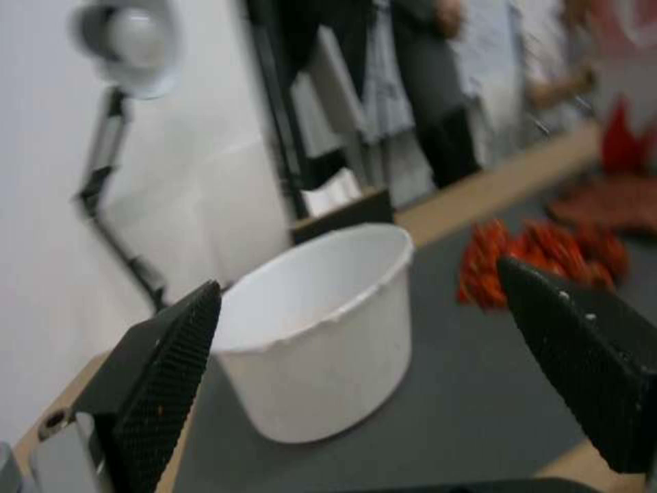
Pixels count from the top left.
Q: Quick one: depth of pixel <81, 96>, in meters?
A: Approximately 0.693 meters.
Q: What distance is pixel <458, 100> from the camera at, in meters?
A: Approximately 1.627 meters.
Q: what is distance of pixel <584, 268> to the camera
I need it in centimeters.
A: Approximately 35.6 centimeters.
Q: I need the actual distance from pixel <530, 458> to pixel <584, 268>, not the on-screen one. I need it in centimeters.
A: Approximately 21.4 centimeters.
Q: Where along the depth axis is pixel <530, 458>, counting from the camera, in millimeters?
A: Approximately 220 millimeters.
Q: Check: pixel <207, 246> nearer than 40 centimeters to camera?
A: Nope.
